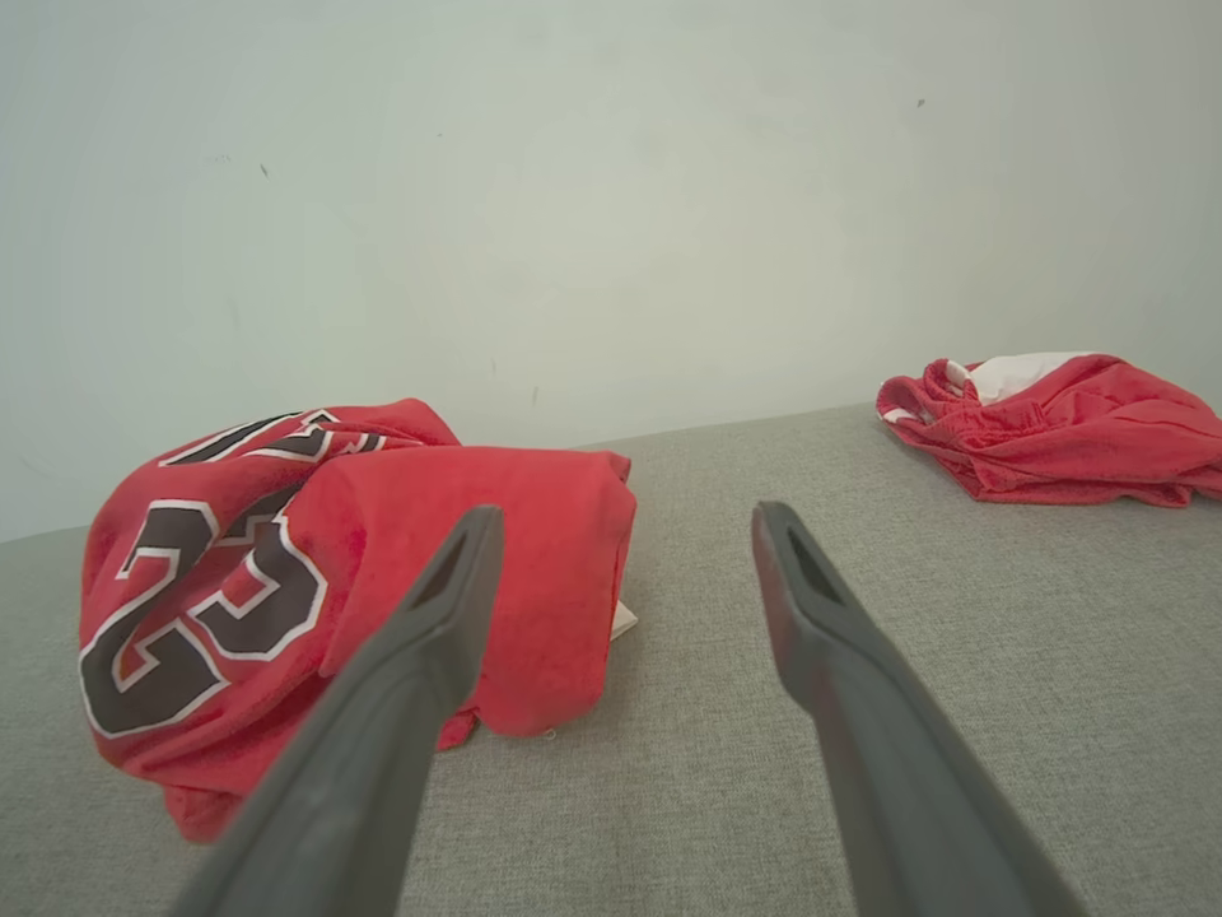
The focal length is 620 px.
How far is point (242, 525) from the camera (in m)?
0.202
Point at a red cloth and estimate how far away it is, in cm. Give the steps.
Position in the image: (267, 536)
Edges: (82, 678), (634, 500)
Size in pixels = √((634 − 82)² + (678 − 500)²) = 580 px
Actual size ≈ 18.3 cm
Depth = focal length × actual size / size in pixels = 620 × 18.3 / 580 = 19.6 cm
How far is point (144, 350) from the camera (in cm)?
61.8
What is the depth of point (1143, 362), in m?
0.614
